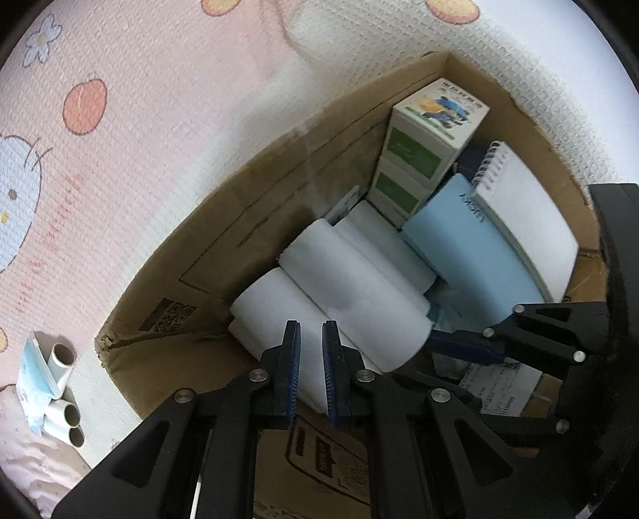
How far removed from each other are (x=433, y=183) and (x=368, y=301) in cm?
9.5

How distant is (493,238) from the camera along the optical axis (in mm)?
148

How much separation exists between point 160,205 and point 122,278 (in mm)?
111

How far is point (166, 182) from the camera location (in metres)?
0.258

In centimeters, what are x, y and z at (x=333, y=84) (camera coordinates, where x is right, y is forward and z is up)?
(2.1, 24.1, 22.4)

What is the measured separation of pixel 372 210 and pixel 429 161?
0.083 m

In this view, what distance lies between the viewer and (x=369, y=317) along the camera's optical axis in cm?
15.2

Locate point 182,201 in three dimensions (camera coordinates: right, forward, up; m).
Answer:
(-0.169, 0.269, 0.082)

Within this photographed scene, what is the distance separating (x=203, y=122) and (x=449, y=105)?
0.894 feet

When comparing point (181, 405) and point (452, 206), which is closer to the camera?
point (181, 405)

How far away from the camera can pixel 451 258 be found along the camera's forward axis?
6.26 inches

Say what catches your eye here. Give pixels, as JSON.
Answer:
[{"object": "spiral notepad", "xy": [530, 215]}, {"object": "cardboard box", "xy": [248, 224]}, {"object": "blue-white packet", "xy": [36, 379]}, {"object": "pink cartoon-print mat", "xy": [120, 119]}]

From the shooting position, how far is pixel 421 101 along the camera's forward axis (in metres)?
0.130

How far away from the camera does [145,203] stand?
0.250 metres

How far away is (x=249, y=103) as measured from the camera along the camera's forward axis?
26.5 centimetres

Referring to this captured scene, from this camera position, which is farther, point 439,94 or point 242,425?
point 439,94

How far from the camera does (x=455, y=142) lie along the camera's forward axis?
0.121 metres

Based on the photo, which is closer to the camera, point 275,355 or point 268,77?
point 275,355
